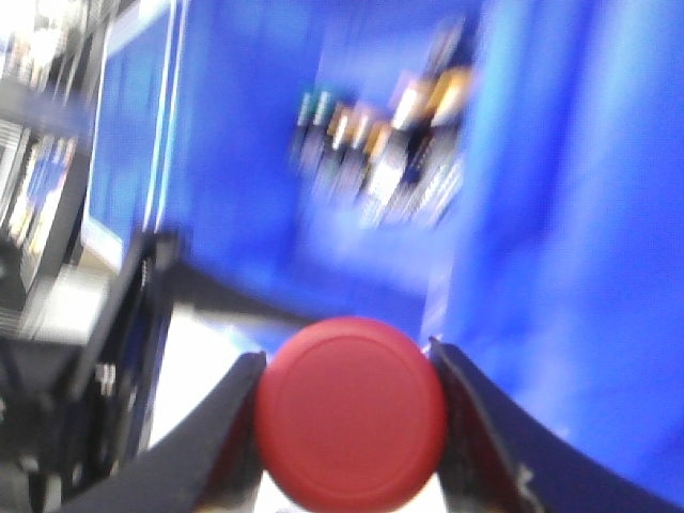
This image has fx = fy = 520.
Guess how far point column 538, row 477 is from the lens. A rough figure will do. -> 7 centimetres
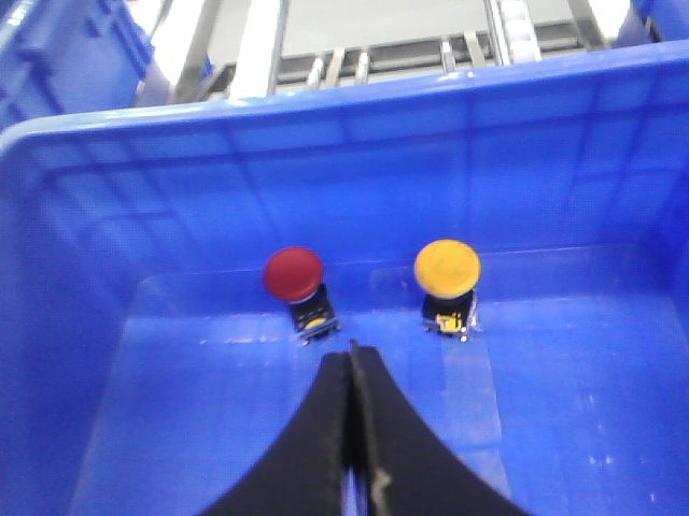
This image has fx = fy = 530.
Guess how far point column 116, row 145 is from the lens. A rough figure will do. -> 32 centimetres
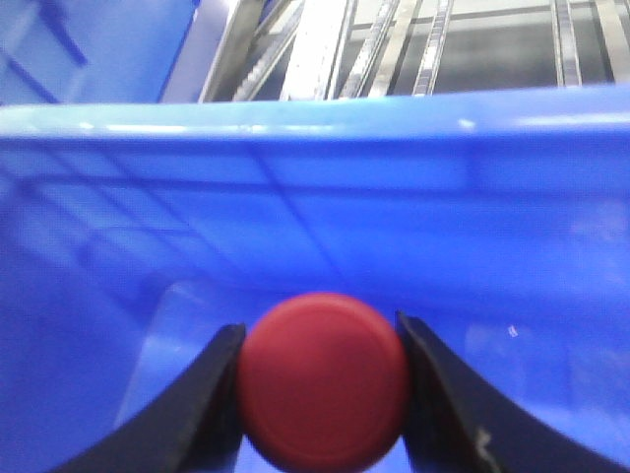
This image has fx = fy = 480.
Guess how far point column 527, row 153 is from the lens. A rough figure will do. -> 13 centimetres
